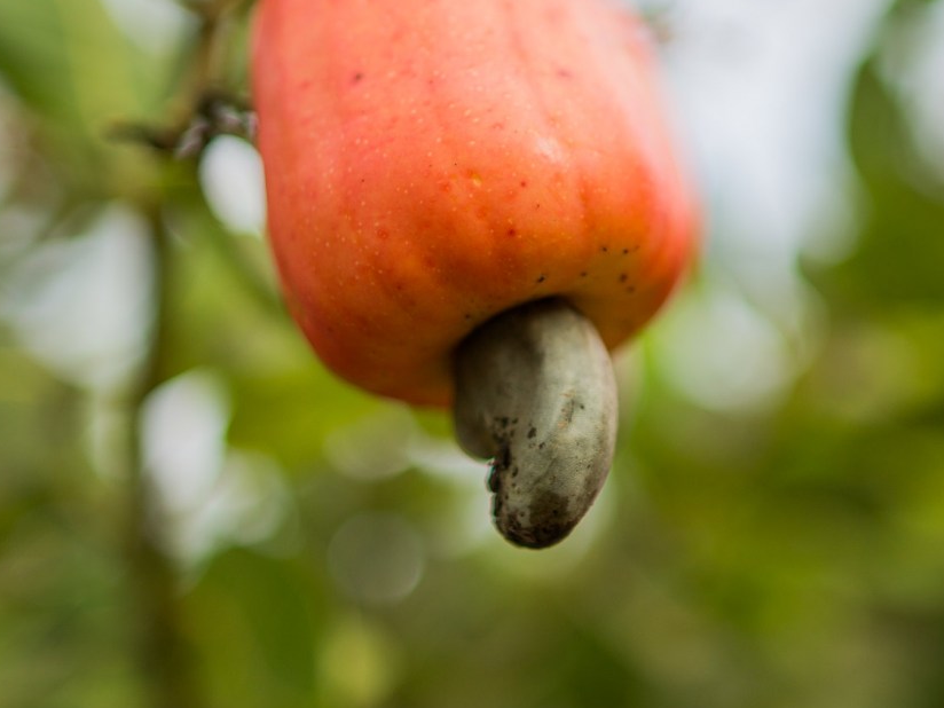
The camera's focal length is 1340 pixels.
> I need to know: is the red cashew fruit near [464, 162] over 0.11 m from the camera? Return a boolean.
true
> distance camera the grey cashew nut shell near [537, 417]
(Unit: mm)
Roughly 168 mm.
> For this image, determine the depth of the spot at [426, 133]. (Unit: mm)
About 169 mm.
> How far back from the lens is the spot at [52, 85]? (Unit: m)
That's 0.339 m.
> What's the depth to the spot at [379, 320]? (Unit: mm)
Approximately 175 mm.
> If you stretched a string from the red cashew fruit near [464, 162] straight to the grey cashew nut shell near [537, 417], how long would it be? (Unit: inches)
I get 1.3 in.
